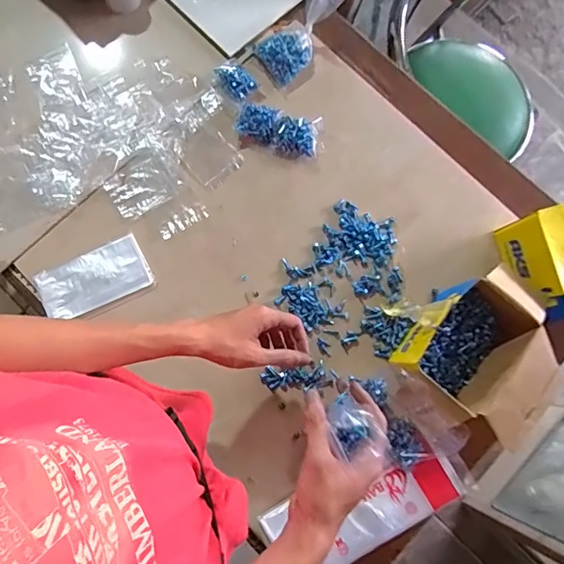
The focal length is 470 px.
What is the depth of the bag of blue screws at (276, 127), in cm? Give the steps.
Edges: (236, 119), (317, 145)
Physical size: about 13.1 cm
Size in pixels = sqrt((317 - 236)^2 + (145 - 119)^2) = 85 px
Depth = focal length * physical size / size in pixels = 470 * 13.1 / 85 = 72.4 cm
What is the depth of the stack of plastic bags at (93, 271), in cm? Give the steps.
Edges: (41, 303), (145, 258)
Physical size: about 16.6 cm
Size in pixels = sqrt((145 - 41)^2 + (303 - 258)^2) = 113 px
Depth = focal length * physical size / size in pixels = 470 * 16.6 / 113 = 69.0 cm
